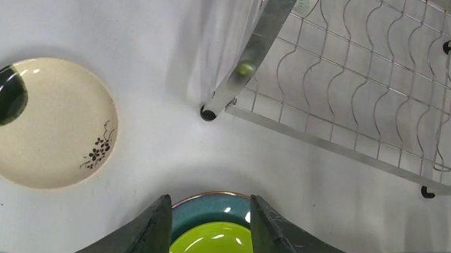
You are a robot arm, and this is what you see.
### Is the cream black-marked plate at [44, 122] to your left, gripper-wise? (Y/N)
Y

### How big is the sideways gap from the hand to the blue-grey plate at [221, 205], and which way?
right by 12 millimetres

### How much reach is still needed along the approach axis to get level with the cream black-marked plate at [44, 122]?
178 millimetres

### gripper pushed 90 millimetres where it points... still short of the blue-grey plate at [221, 205]? (Y/N)
Y

